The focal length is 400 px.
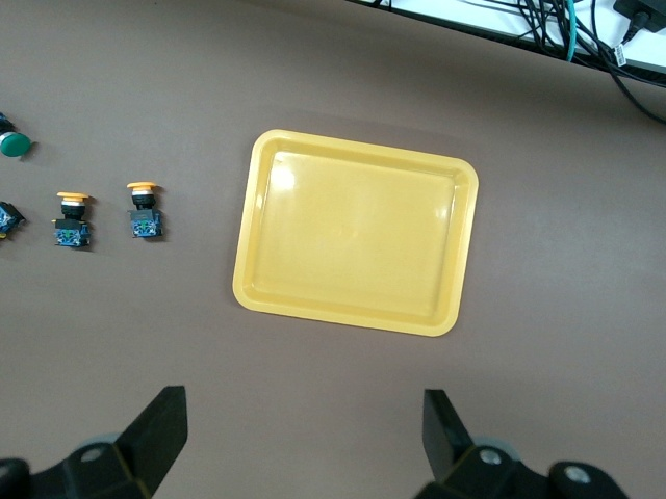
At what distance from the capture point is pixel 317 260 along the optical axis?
2.006 ft

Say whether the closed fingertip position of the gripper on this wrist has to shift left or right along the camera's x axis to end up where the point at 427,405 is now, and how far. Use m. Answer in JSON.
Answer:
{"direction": "right", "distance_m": 0.043}

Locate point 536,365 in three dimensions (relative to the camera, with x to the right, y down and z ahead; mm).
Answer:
(312, 178, 622)

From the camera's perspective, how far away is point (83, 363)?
0.604 m

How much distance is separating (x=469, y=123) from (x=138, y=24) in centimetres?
52.1

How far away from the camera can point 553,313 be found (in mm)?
621

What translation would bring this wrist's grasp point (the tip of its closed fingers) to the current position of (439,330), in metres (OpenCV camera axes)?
(0.164, 0.057, 0.430)

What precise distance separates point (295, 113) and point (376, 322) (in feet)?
1.102

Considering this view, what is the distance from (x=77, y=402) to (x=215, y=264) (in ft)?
0.977

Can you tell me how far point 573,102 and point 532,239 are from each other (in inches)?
8.75

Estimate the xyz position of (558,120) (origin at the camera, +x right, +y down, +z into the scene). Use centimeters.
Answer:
(34.4, -20.3, 61.7)

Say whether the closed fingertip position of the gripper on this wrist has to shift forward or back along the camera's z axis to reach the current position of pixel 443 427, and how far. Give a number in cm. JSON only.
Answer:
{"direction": "back", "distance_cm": 4.4}

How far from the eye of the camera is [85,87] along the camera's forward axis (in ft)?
1.960

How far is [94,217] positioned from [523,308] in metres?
0.670

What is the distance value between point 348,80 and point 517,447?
0.625 meters

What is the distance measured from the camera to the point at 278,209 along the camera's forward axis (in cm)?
60.8

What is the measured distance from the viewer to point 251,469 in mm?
613

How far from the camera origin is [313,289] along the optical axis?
613 millimetres

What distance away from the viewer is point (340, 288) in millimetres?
613

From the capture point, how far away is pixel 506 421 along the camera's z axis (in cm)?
62.2

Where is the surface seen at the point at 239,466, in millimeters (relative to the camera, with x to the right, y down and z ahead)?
(-147, 330, 612)

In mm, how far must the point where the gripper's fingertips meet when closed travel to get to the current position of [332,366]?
464
